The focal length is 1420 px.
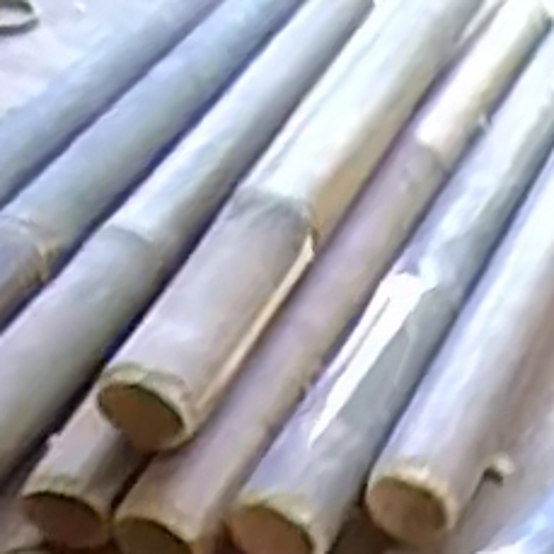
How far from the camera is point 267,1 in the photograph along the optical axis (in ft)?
3.818

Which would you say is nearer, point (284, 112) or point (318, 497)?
point (318, 497)

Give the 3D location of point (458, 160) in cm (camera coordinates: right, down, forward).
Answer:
(12.5, -8.0, 98.2)

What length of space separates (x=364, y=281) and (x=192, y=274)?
12.1 centimetres

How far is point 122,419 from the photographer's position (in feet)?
2.446

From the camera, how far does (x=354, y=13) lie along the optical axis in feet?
3.735

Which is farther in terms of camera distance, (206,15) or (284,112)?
(206,15)

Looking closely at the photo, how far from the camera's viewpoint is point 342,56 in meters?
1.062

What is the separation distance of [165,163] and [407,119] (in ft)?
0.557

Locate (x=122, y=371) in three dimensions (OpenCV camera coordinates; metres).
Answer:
(-0.079, 0.048, 0.734)

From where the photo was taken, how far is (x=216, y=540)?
0.741 metres

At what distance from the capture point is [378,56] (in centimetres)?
105.1

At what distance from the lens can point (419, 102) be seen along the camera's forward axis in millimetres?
1023

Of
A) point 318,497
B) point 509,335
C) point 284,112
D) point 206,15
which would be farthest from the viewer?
point 206,15

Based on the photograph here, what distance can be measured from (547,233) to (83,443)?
1.088 feet

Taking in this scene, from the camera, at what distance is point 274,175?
912 millimetres

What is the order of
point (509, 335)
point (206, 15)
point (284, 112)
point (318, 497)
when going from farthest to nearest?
point (206, 15), point (284, 112), point (509, 335), point (318, 497)

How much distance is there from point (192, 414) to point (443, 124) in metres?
0.354

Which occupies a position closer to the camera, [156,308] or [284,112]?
[156,308]

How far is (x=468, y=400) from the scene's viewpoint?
2.607ft

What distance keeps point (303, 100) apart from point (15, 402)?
32.5 centimetres

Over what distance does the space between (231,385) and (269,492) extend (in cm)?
7.0

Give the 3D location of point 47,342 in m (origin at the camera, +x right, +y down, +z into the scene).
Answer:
(-0.132, 0.038, 0.837)
